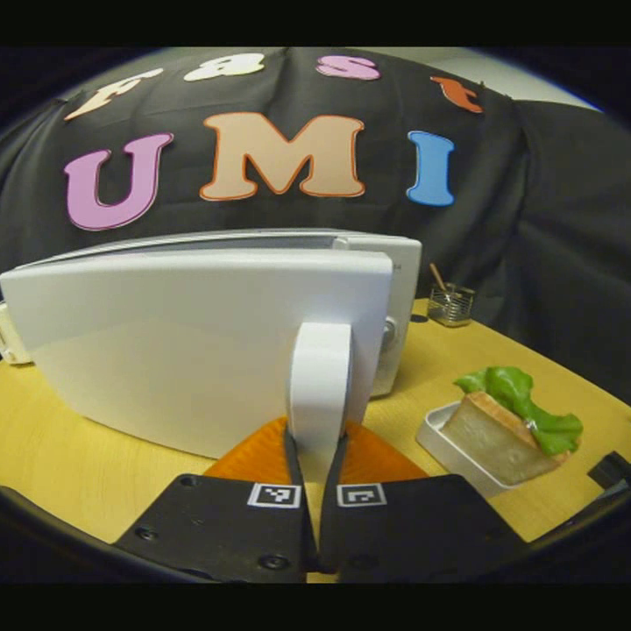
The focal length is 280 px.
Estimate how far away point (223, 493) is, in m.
0.066
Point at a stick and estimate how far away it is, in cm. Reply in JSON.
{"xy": [436, 276], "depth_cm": 62.1}
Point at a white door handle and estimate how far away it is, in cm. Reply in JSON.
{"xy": [319, 372], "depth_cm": 10.6}
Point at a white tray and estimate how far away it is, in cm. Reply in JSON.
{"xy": [449, 449], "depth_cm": 20.0}
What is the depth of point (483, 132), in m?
0.531
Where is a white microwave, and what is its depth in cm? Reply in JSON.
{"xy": [400, 263], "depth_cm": 25.1}
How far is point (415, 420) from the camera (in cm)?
29.9
